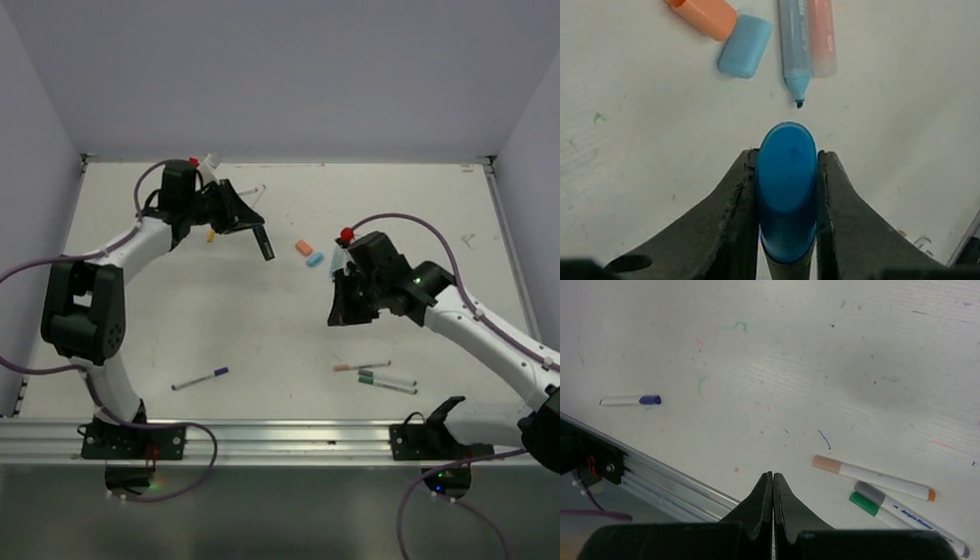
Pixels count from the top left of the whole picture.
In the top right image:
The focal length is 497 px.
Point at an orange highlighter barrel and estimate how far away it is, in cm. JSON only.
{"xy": [818, 21], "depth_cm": 38.2}
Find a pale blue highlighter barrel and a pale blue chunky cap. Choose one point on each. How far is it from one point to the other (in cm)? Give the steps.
Pale blue highlighter barrel: pixel (790, 28), depth ≈ 36.1 cm
Pale blue chunky cap: pixel (744, 46), depth ≈ 31.6 cm
Offset across the image ≈ 3.0 cm
Depth offset = 36.1 - 31.6 = 4.5 cm
Straight-line distance = √(offset across the image² + depth offset²) = √(3.0² + 4.5²) = 5.4 cm
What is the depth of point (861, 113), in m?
0.46
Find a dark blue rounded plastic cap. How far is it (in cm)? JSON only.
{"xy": [788, 192], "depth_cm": 12.0}
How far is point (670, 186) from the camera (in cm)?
29.3
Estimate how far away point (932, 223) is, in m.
0.59
